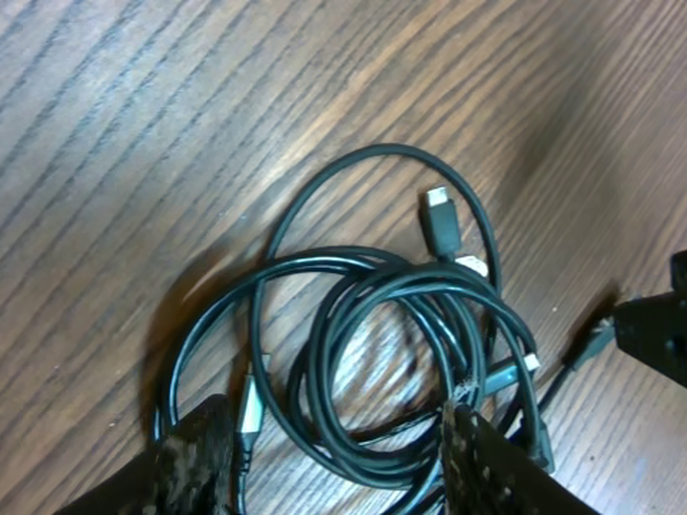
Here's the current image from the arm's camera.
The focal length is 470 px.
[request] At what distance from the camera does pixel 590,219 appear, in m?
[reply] 0.222
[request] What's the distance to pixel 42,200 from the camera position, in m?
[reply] 0.141
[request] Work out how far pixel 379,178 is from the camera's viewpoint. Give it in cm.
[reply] 18.0
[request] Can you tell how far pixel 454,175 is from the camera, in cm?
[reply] 18.9
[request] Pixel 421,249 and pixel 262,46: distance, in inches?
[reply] 3.8
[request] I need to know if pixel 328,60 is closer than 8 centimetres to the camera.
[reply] No
